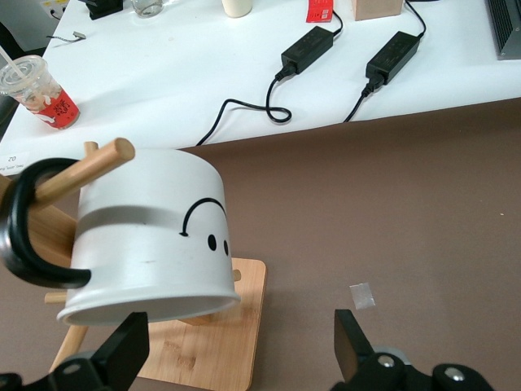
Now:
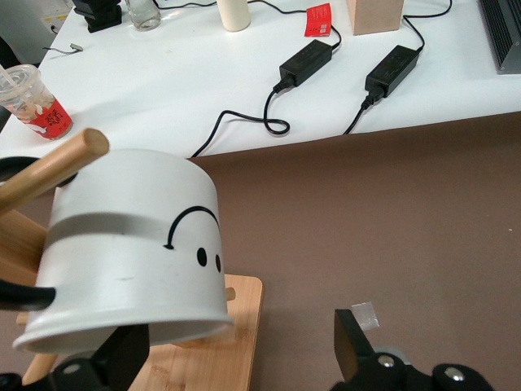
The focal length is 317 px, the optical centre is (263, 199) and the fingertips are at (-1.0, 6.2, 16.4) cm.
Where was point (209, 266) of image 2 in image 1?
[218, 250]
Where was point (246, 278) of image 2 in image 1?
[250, 261]
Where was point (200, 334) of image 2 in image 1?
[211, 309]
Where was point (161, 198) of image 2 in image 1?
[176, 192]
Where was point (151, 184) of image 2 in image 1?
[167, 179]
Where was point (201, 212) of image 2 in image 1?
[210, 203]
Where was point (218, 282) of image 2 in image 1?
[226, 264]
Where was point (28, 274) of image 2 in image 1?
[63, 258]
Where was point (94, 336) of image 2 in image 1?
[122, 310]
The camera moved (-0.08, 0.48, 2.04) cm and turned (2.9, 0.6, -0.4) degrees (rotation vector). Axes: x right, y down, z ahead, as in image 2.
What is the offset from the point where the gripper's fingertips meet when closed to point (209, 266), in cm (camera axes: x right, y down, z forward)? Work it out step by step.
Same point in image 1: (218, 250)
Lens distortion: small
With the camera's turn undone = (218, 250) rotated by (-2.9, -0.6, 0.4) degrees = (214, 266)
Disparity in x = 214 − 209 = 5 px, too small to triangulate
Estimated depth ≈ 15.0 cm
Right of the camera = (x − centre x) × depth ÷ focal length = (209 − 263) × 15.0 ÷ 317 = -2.6 cm
Down from the camera = (y − centre y) × depth ÷ focal length = (266 − 199) × 15.0 ÷ 317 = 3.2 cm
Offset = (right, down, depth) − fingertips = (-2.6, 3.2, 15.0) − (-1.0, 6.2, 16.4) = (-1.6, -3.0, -1.4) cm
Between the fingers? no
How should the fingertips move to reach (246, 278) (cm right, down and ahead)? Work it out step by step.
Same point in image 1: (250, 261)
Lens distortion: small
With the camera's turn undone = (250, 261) rotated by (-2.9, -0.6, 0.4) degrees = (246, 278)
Disparity in x = 246 − 246 = 0 px, too small to triangulate
Estimated depth ≈ 40.0 cm
Right of the camera = (x − centre x) × depth ÷ focal length = (246 − 263) × 40.0 ÷ 317 = -2.1 cm
Down from the camera = (y − centre y) × depth ÷ focal length = (278 − 199) × 40.0 ÷ 317 = 10.0 cm
Offset = (right, down, depth) − fingertips = (-2.1, 10.0, 40.0) − (-1.0, 6.2, 16.4) = (-1.1, 3.8, 23.6) cm
Between the fingers? no
